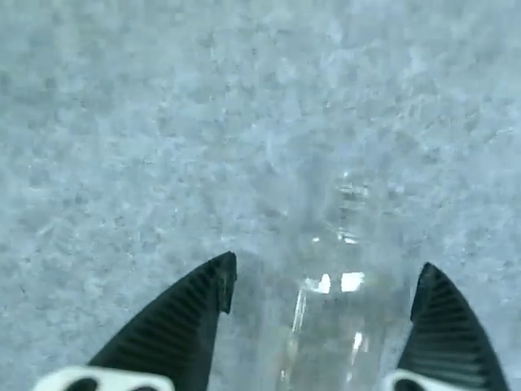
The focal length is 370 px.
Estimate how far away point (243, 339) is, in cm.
14.6
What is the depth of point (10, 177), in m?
0.122
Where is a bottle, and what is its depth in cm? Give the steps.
Location: (343, 309)
Edge pixels: (298, 277), (404, 312)
Size in pixels = √((404 − 298)² + (312 − 277)²) = 112 px
Actual size ≈ 4.2 cm
Distance = focal length × actual size / size in pixels = 370 × 4.2 / 112 = 13.9 cm
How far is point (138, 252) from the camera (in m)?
0.132
